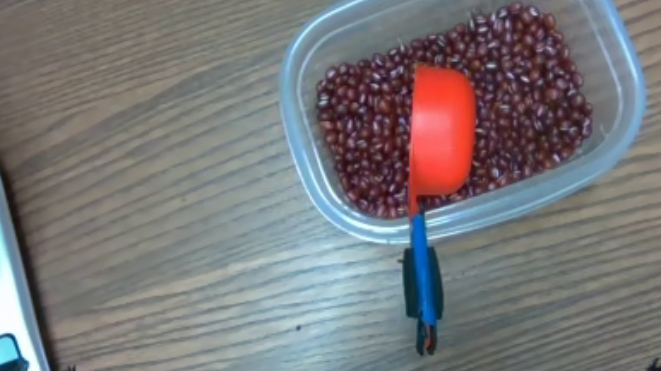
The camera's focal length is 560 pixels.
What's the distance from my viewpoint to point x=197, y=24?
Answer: 35.1 cm
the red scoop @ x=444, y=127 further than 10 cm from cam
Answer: Yes
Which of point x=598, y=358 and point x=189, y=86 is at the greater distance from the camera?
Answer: Point x=189, y=86
